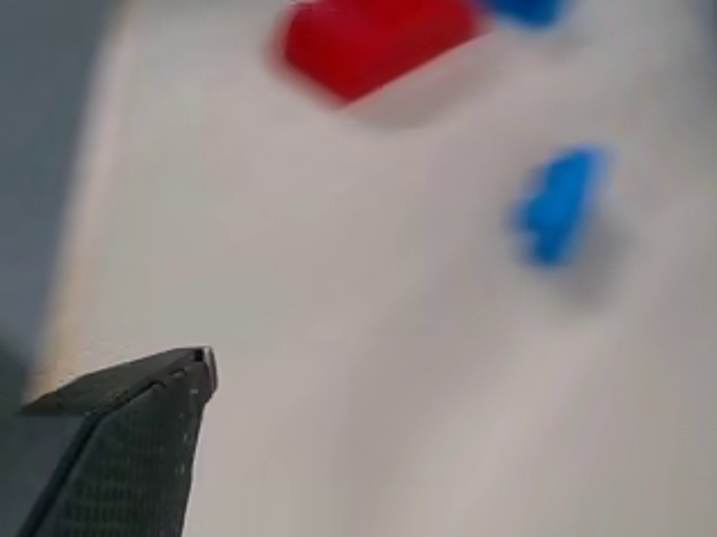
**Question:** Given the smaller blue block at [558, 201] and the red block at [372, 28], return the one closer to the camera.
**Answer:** the smaller blue block

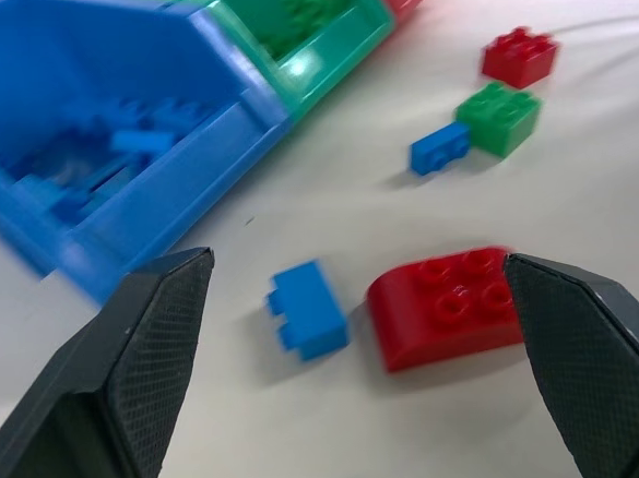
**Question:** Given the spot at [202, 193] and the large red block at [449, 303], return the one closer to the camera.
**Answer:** the large red block at [449, 303]

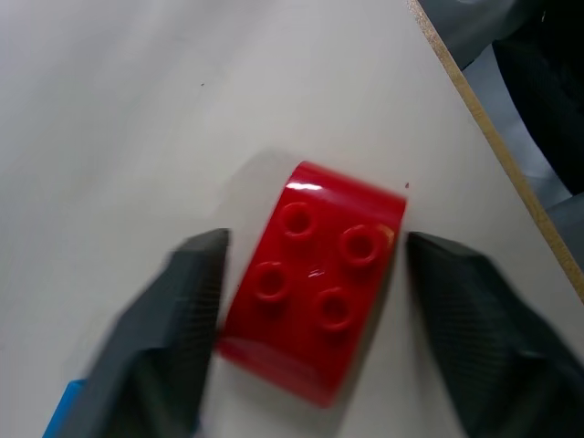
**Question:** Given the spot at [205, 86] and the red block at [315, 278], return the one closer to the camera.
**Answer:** the red block at [315, 278]

